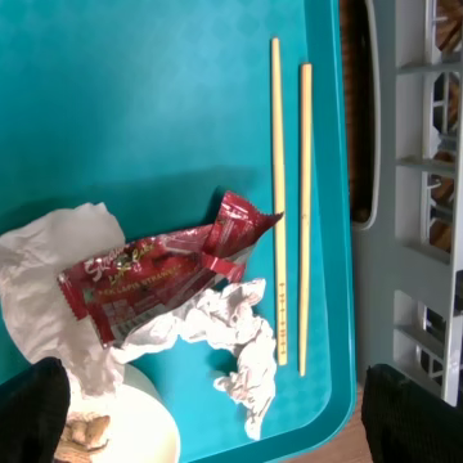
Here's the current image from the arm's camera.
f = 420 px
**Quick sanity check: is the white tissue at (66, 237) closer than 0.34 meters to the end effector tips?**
Yep.

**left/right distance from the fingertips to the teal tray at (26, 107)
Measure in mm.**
Left by 112 millimeters.

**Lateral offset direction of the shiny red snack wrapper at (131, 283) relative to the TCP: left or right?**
Left.

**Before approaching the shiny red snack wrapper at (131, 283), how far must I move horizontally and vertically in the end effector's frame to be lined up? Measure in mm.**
Left by 52 millimeters; down by 68 millimeters.

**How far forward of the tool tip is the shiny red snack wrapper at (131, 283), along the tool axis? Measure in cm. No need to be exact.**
14 centimeters.

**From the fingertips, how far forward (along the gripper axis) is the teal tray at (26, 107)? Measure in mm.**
180 millimeters.

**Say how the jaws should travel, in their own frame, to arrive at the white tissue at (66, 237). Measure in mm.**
Left by 93 millimeters; down by 43 millimeters; forward by 158 millimeters.

